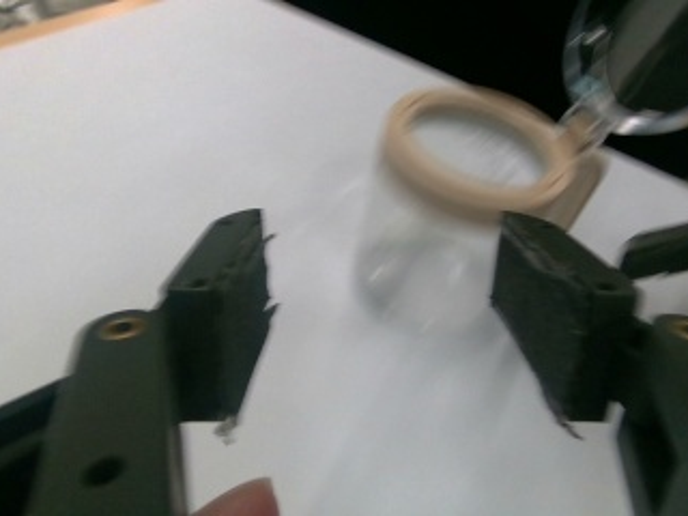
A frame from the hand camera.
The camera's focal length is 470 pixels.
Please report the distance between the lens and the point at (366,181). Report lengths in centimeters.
Approximately 31.1 centimeters
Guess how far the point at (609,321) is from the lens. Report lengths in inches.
Approximately 2.8 inches
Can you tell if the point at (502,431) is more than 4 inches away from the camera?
Yes
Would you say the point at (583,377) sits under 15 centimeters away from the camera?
Yes
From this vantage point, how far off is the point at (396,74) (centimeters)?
Approximately 41.7 centimeters
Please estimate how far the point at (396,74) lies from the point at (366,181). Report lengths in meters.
Approximately 0.159 meters
